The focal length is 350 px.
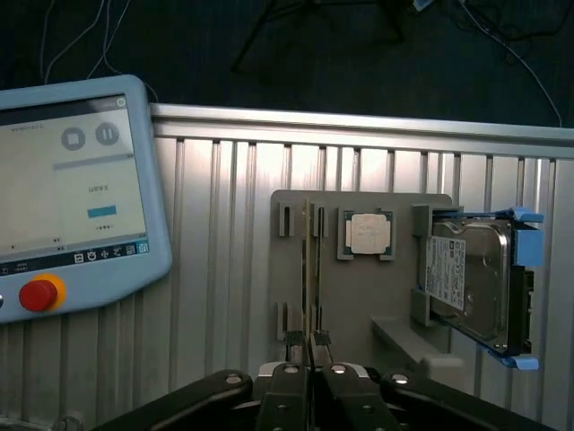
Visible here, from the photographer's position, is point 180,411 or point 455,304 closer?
point 180,411

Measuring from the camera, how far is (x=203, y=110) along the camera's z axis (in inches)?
15.55

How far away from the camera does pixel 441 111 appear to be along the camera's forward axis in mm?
1263

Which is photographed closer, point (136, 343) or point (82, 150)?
point (82, 150)

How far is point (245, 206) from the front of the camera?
0.398m

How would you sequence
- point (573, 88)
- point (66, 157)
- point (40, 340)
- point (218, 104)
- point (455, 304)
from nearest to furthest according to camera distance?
point (455, 304)
point (66, 157)
point (40, 340)
point (218, 104)
point (573, 88)

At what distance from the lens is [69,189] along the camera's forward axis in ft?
1.174

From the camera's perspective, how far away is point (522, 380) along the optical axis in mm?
423

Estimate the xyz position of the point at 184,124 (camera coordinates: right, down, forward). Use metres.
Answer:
(-0.114, -0.107, 0.396)

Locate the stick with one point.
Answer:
(308,270)

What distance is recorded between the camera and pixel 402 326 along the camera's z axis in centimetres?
38.2

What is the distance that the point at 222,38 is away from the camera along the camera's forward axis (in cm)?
122.3

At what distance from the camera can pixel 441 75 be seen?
4.162 feet

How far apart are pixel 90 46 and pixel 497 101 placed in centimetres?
146.7

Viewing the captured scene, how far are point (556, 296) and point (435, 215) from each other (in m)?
0.203

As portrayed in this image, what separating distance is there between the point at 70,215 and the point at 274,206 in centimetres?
21.1

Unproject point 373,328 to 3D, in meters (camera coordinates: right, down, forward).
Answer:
(0.099, 0.122, 0.398)

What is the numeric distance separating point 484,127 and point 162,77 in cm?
110.2
